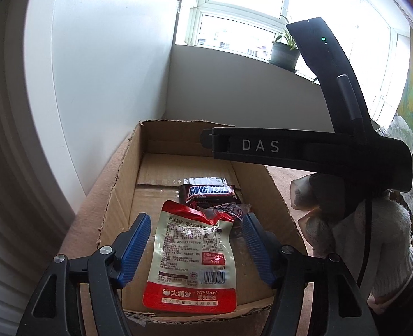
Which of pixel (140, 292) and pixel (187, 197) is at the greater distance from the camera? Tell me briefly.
Pixel (187, 197).
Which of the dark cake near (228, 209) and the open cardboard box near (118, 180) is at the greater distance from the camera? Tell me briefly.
The dark cake.
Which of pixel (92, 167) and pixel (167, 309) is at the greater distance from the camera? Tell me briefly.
Pixel (92, 167).
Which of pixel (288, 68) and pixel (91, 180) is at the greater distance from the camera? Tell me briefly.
Pixel (288, 68).
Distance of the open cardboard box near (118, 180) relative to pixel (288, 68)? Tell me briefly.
About 0.805 meters.
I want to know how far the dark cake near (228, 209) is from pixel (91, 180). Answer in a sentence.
I'd say 0.199 meters.
